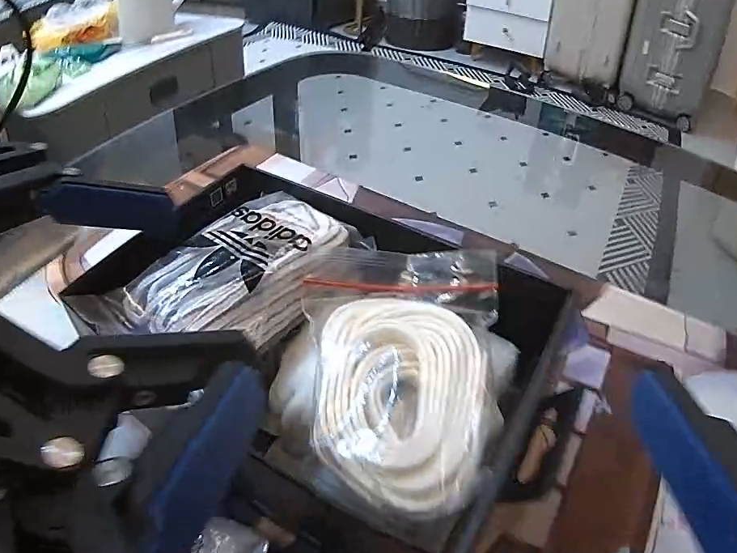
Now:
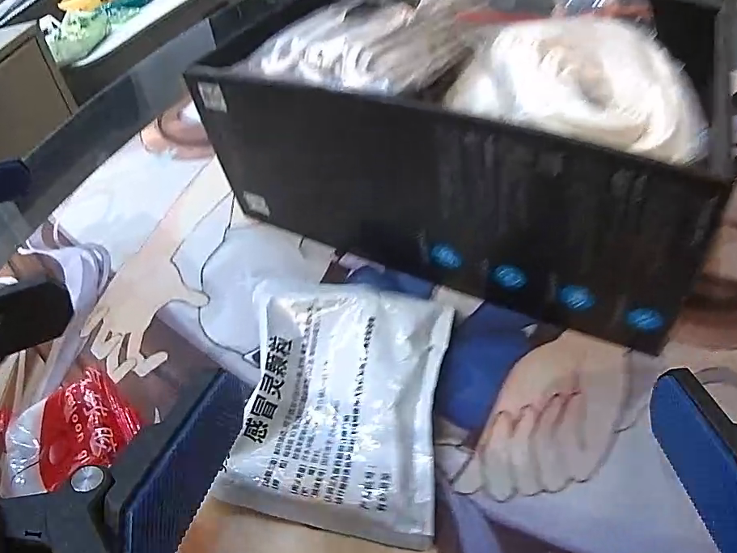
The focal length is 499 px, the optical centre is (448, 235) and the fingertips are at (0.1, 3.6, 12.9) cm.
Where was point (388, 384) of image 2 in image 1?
out of view
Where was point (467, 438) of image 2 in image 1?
out of view
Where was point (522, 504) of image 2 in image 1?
out of view
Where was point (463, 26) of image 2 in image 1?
[307, 291]
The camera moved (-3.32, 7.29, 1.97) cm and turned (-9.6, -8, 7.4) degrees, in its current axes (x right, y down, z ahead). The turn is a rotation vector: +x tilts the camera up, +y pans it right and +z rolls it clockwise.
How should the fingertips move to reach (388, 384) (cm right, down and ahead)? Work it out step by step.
In image 1: out of view, so can't triangulate
Depth ≈ 14.1 cm
Right of the camera ≈ -1.7 cm
Down from the camera ≈ 4.4 cm
From the fingertips = (right, down, depth) − fingertips = (-1.7, 4.4, 14.1) − (0.1, 3.6, 12.9) = (-1.8, 0.8, 1.2) cm
Would closing now pinch that exact spot? maybe
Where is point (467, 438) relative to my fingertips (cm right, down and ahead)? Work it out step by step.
In image 1: out of view, so can't triangulate
Depth ≈ 13.5 cm
Right of the camera ≈ 0.5 cm
Down from the camera ≈ 5.8 cm
From the fingertips = (right, down, depth) − fingertips = (0.5, 5.8, 13.5) − (0.1, 3.6, 12.9) = (0.4, 2.2, 0.6) cm
Would closing now pinch that exact spot? no
